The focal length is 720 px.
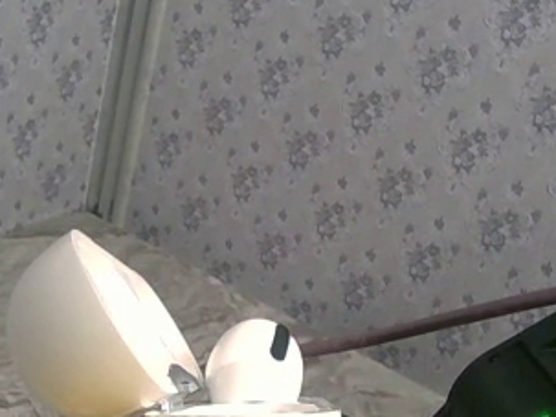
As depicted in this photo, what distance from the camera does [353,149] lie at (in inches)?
31.65

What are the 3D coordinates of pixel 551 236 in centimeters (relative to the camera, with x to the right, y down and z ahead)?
(26.9, 2.8, 72.6)

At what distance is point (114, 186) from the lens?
0.94 m

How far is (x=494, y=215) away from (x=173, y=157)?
39.7cm

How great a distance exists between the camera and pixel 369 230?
2.665ft

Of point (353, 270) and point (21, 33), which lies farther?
point (353, 270)

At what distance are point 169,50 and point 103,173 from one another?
182mm

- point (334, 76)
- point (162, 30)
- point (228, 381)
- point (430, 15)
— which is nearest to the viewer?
point (228, 381)

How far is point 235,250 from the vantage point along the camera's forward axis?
89.8cm

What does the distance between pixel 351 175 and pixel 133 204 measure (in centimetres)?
31.5

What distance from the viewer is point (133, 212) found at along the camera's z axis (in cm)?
96.2

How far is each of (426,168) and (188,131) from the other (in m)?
0.30

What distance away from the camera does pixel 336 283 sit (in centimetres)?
84.2

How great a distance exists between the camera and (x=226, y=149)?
0.88m

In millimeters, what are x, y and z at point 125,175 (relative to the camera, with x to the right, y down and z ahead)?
(-201, -43, 944)

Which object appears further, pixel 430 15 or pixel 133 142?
pixel 133 142

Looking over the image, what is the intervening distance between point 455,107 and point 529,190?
110mm

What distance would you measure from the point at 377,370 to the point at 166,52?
17.86 inches

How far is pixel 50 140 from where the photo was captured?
2.775 feet

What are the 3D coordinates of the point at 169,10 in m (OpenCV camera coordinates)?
(-0.131, -0.236, 0.874)

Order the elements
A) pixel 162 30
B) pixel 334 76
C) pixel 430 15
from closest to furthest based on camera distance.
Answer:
pixel 430 15, pixel 334 76, pixel 162 30

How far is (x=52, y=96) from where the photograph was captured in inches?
32.35

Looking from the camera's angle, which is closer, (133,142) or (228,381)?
(228,381)
